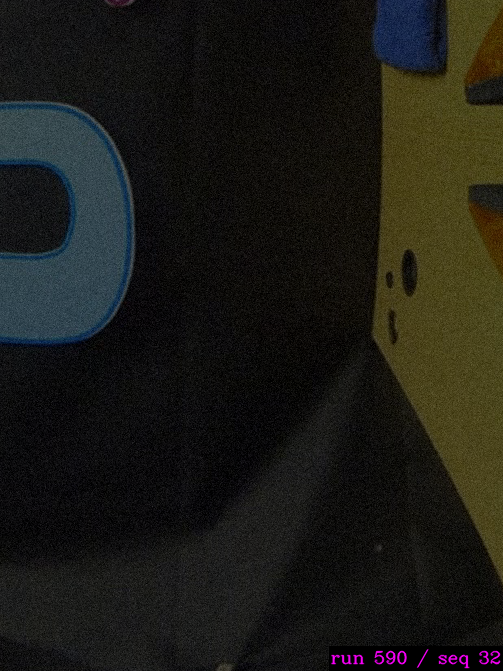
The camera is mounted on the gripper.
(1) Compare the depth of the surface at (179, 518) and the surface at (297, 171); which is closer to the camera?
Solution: Pretty sure it's the surface at (297, 171).
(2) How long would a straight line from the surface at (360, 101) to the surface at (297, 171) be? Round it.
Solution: ~13 cm
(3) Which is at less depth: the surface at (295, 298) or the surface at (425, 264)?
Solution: That's the surface at (425, 264).
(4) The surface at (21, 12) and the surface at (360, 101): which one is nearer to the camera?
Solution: The closer one is the surface at (21, 12).
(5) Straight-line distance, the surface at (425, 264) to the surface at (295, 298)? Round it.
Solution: Looks like 20 cm.
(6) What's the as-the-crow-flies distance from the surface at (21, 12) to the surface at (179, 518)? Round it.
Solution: 70 cm
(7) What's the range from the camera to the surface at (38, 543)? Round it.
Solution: Estimated at 68 cm.
